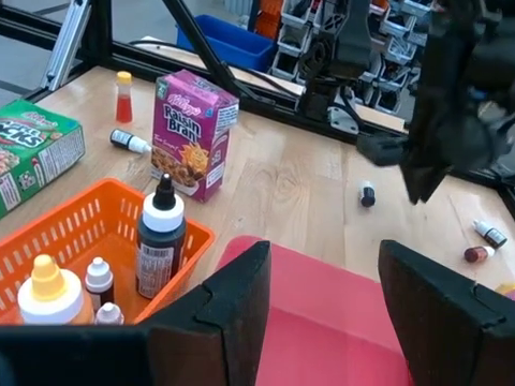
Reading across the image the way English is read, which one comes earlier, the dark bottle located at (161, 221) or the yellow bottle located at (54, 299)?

The yellow bottle

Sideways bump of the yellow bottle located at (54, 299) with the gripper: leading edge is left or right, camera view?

Left

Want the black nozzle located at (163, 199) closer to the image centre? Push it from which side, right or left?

Left

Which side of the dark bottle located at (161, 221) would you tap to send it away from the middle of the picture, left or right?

Right

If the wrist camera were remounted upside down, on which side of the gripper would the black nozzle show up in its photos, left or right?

Right

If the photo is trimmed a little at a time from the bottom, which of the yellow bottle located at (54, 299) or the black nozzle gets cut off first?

The yellow bottle

